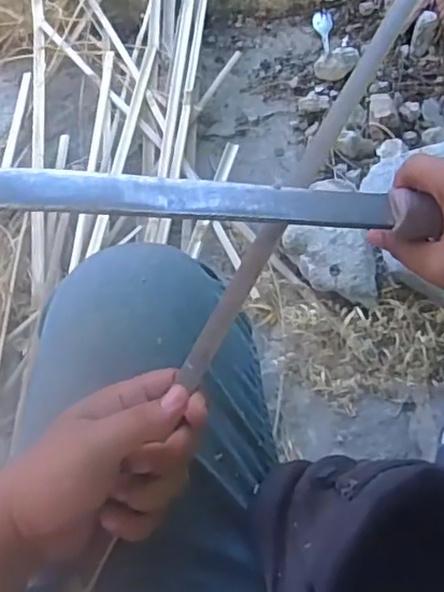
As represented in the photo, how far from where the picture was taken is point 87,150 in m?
1.00

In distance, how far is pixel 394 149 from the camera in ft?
3.10

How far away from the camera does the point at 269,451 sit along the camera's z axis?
1.572 ft

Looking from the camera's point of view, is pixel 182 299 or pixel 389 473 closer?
pixel 389 473

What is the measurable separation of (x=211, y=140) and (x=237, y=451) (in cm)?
66.0

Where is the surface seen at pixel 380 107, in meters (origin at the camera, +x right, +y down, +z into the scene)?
(0.264, -0.313, 0.970)

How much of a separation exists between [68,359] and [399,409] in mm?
525

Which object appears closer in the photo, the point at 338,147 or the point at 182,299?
the point at 182,299

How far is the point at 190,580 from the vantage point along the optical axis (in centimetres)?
42.9

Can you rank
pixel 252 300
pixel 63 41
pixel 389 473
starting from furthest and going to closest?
pixel 63 41, pixel 252 300, pixel 389 473

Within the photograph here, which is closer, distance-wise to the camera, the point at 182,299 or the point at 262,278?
the point at 182,299

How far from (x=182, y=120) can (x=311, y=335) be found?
40.2cm

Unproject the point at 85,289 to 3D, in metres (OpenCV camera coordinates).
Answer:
(-0.099, -0.007, 0.458)

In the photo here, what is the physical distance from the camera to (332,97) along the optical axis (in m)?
1.01

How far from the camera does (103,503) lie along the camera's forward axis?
1.248 ft

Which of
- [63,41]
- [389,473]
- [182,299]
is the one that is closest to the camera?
[389,473]

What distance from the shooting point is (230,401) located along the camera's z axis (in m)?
0.46

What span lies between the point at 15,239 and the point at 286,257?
15.92 inches

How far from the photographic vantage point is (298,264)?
2.943 ft

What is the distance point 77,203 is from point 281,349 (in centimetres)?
54.7

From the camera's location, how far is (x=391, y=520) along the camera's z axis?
13.73 inches

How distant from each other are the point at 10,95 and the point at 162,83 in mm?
288

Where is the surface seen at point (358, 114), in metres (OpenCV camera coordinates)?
(0.231, -0.306, 0.984)
